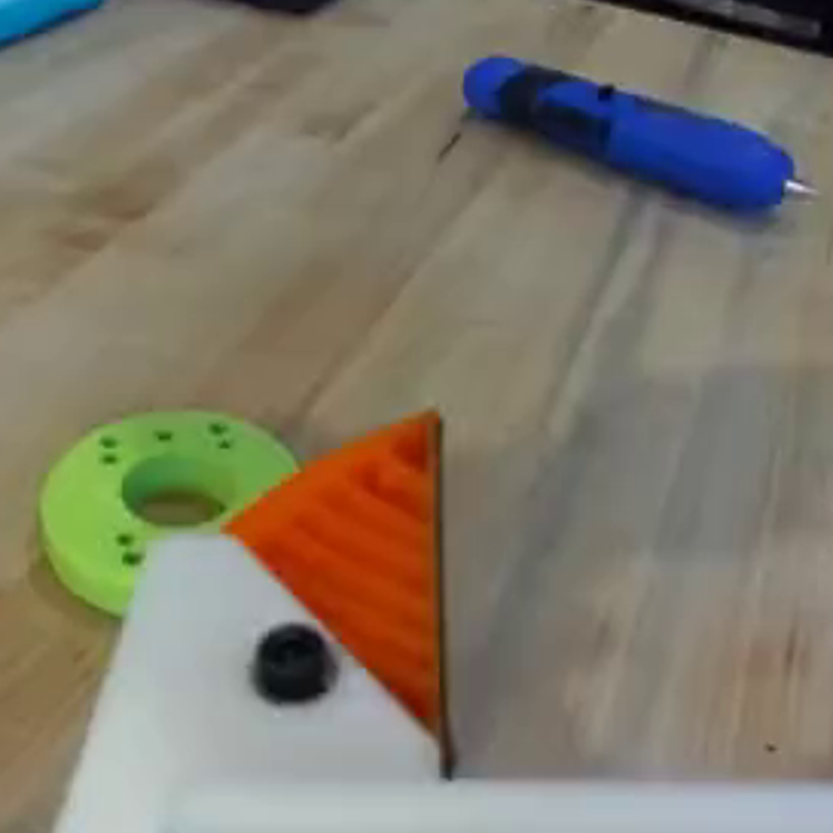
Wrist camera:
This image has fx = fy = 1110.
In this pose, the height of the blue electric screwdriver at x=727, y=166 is 41 mm.
